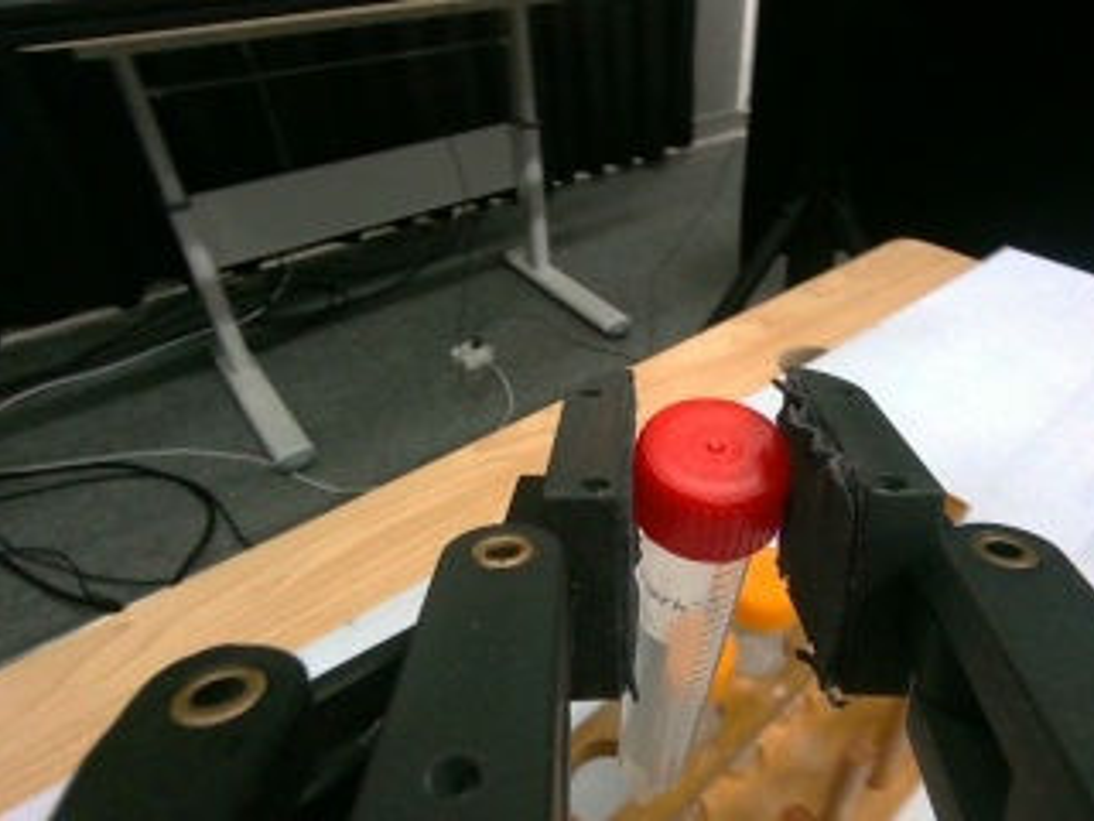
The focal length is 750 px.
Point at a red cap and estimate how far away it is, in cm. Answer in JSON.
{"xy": [712, 453], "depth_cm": 9.0}
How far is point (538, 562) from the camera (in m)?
0.068
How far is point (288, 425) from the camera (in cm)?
142.0
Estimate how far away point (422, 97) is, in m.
1.940
